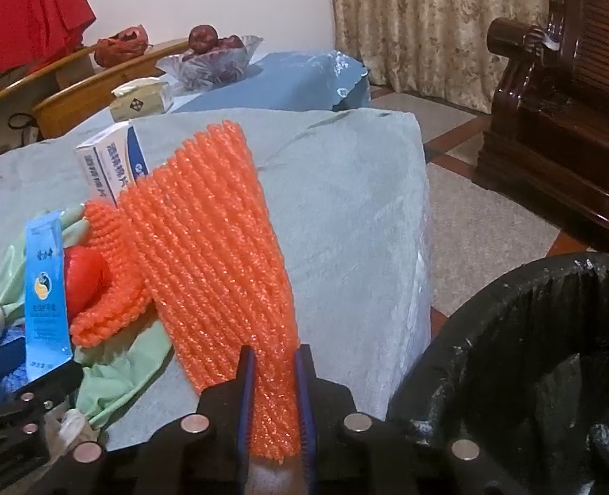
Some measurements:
At what distance from the camera does the surface at (x=145, y=149) appear in millimetres?
485mm.

How far into the scene is the surface at (x=403, y=91), counting from the camera in millimetres?
2154mm.

Distance of the surface at (x=72, y=492) relative to the surface at (x=254, y=318) in millimetres?
88mm.

Tell me how far it is between the surface at (x=365, y=178) and the surface at (x=362, y=228). (in millimetres)
89mm.

how about the surface at (x=72, y=492), is it farther than 20mm from the camera
Yes.

